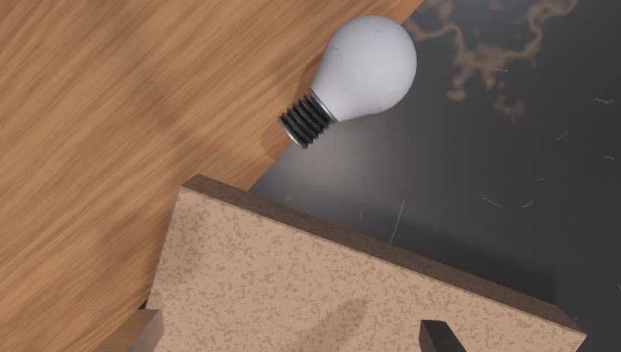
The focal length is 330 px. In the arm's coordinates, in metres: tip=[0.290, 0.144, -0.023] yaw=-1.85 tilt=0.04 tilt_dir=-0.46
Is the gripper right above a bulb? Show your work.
Bulb: pixel (354, 77)
Going straight down, the gripper lands at: (298, 265)
Offset right in the picture ≈ 0.019 m
Offset up in the picture ≈ 0.074 m
Picture right, in the arm's axes = (cos(yaw), sin(yaw)) = (cos(-1.85), sin(-1.85)) = (-0.276, -0.961)
Picture up, in the arm's axes = (-sin(yaw), cos(yaw)) = (0.961, -0.276)
Move = offset right * picture right + offset up * picture up = 0.019 * (-0.276, -0.961) + 0.074 * (0.961, -0.276) = (0.066, -0.039) m
Goal = tip + move = (0.290, 0.144) + (0.066, -0.039) = (0.356, 0.105) m
Distance to move = sqrt(0.066^2 + (-0.039)^2) = 0.077 m
Lined up (within 0.02 m)? 0.077 >= 0.02, so no
